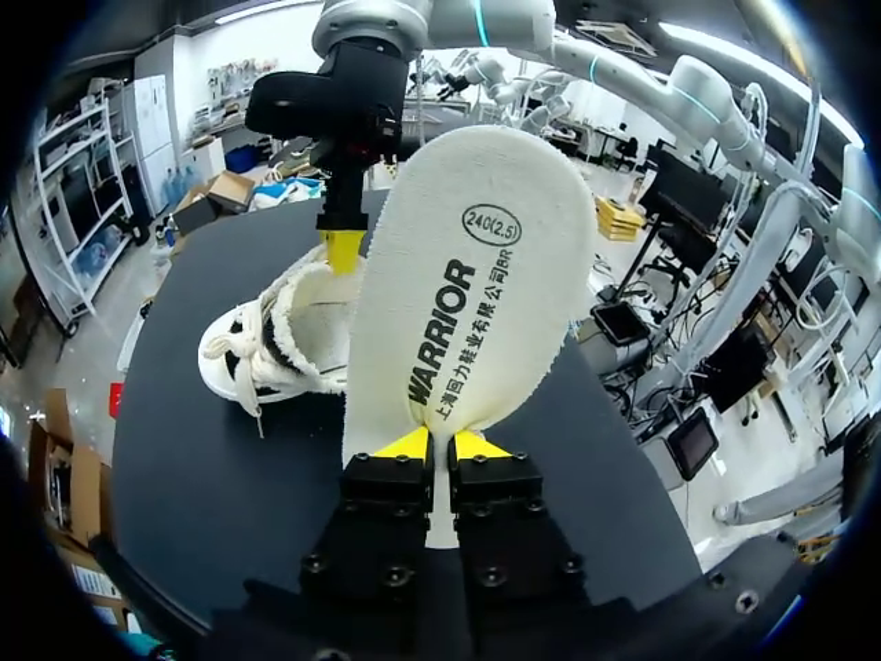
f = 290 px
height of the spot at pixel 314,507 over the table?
Roughly 0.0 inches.

